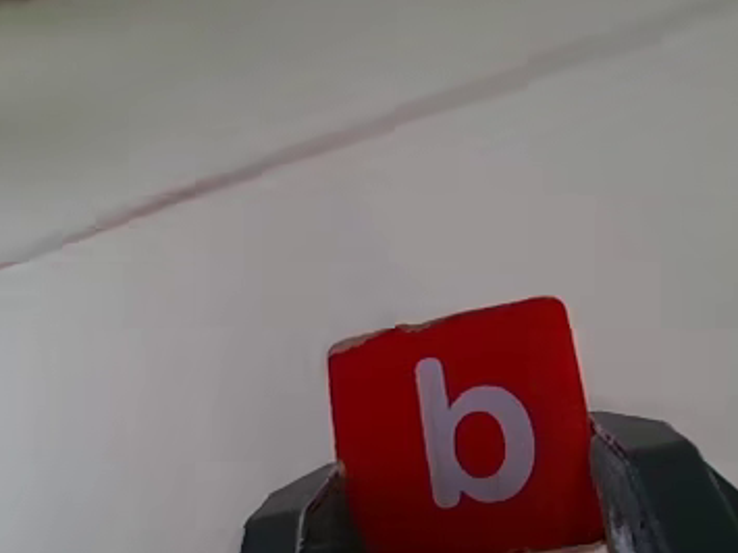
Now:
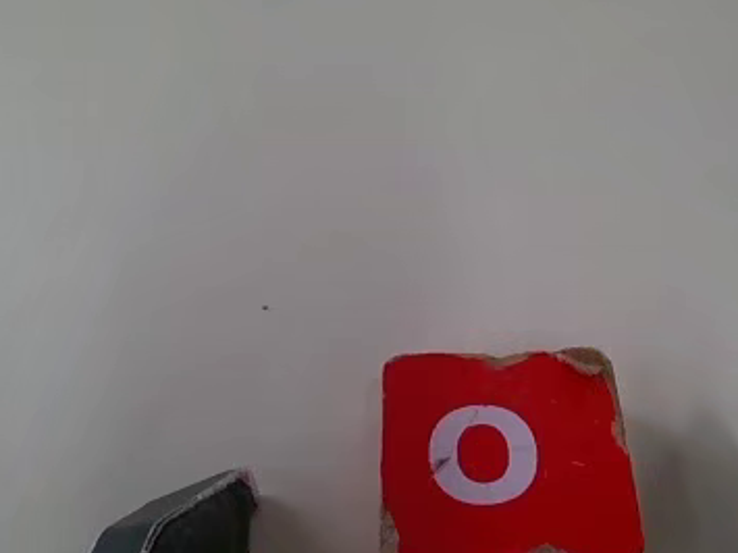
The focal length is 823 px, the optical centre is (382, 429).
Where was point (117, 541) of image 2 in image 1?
on the gripper
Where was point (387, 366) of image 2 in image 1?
moved
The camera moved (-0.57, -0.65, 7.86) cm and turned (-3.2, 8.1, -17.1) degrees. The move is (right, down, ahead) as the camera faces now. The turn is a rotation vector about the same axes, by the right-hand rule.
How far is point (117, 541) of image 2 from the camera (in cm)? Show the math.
In image 1: it moves with the camera, so can't triangulate
Depth by eye ≈ 7.7 cm
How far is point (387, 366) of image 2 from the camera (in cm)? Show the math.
In image 1: it moved, so can't triangulate
Depth by eye ≈ 10.9 cm
